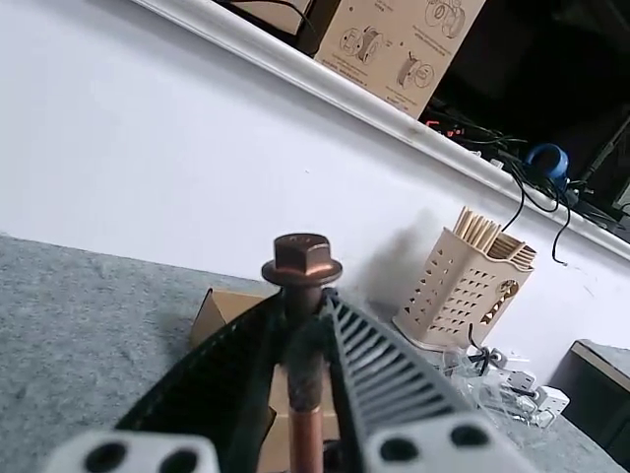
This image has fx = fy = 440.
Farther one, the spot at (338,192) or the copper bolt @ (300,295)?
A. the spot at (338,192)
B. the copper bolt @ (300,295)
A
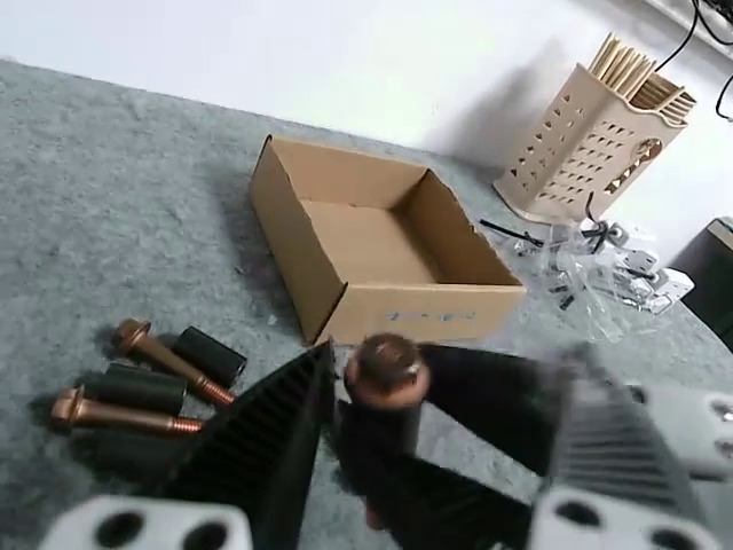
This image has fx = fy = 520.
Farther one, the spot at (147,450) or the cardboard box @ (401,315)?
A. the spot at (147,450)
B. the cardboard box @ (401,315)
B
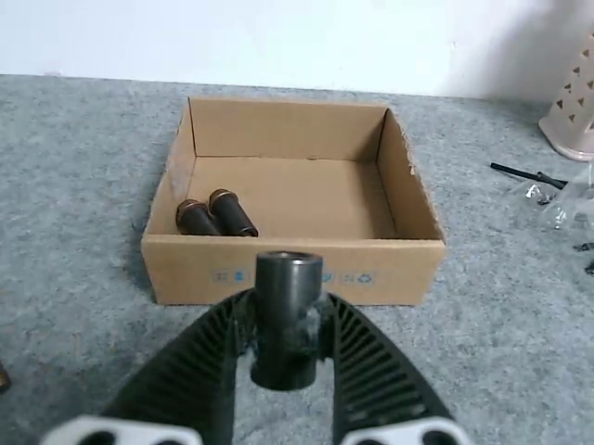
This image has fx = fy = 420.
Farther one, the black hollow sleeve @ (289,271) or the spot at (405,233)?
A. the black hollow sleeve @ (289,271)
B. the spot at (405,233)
B
